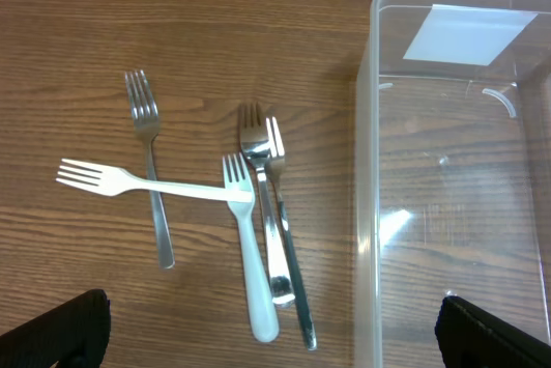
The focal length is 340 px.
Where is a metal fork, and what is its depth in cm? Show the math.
Position in the image: (255, 141)
Endpoints: (248, 105), (282, 306)
Apparent size = sqrt((282 - 248)^2 + (306 - 105)^2) = 204 px
True size: about 18.7 cm
Distance = focal length * true size / apparent size = 340 * 18.7 / 204 = 31.2 cm
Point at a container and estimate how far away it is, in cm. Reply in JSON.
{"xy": [480, 108], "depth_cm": 32.7}
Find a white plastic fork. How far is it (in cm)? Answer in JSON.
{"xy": [107, 180], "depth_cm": 30.5}
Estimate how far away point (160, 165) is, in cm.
31.3
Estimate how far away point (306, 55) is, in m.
0.341
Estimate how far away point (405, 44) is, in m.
0.290
